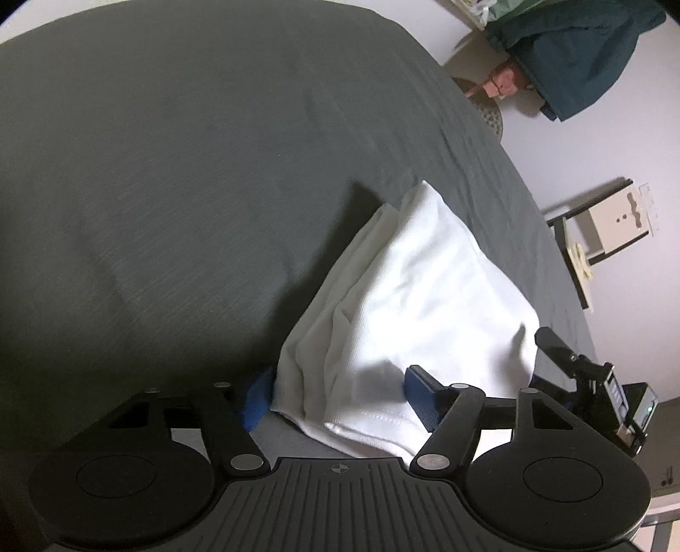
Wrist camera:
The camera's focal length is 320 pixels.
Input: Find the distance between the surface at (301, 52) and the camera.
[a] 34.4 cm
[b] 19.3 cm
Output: b
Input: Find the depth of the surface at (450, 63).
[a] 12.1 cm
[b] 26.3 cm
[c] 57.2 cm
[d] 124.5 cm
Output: d
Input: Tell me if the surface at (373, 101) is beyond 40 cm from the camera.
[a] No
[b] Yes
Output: a
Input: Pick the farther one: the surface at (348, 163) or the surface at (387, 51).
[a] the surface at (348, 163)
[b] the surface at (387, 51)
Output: b
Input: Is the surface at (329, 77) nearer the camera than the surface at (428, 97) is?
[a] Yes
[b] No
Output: a
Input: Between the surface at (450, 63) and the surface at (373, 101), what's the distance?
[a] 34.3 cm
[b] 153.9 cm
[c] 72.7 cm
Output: b
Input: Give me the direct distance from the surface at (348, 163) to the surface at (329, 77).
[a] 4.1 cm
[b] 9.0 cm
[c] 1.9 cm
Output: b
